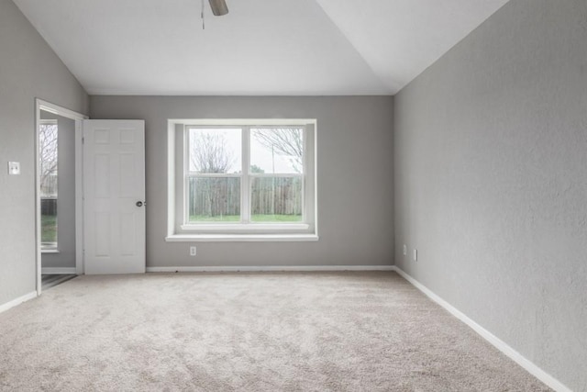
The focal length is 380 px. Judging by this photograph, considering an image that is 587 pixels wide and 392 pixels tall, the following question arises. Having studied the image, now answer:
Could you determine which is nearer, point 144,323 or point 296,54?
point 144,323

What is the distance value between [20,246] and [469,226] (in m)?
4.17

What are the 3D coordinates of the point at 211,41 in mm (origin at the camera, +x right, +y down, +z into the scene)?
(-909, -1707, 4223)

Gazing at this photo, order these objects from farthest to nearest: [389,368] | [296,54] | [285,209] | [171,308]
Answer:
[285,209] → [296,54] → [171,308] → [389,368]

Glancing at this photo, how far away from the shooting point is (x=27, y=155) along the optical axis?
3.83m

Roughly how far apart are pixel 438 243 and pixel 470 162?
96cm

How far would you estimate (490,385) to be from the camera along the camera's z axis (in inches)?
85.7

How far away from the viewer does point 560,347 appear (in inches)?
82.4

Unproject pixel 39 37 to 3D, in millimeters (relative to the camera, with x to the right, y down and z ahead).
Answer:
(-2700, -1689, 4059)

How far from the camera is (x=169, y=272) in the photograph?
5047mm

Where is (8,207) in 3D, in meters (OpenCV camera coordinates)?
(-2.69, 0.10, 3.60)

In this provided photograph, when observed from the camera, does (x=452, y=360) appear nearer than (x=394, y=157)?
Yes

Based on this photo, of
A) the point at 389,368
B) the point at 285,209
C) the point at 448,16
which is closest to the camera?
the point at 389,368

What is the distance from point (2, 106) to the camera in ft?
11.5

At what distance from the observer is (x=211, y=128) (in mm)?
5457

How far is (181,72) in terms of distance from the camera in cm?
467

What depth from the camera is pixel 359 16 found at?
364 centimetres

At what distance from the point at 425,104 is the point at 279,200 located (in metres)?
2.40

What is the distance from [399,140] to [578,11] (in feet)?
9.59

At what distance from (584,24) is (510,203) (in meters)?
1.10

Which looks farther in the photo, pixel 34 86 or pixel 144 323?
pixel 34 86

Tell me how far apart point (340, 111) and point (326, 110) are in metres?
0.20

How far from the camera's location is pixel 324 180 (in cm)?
509
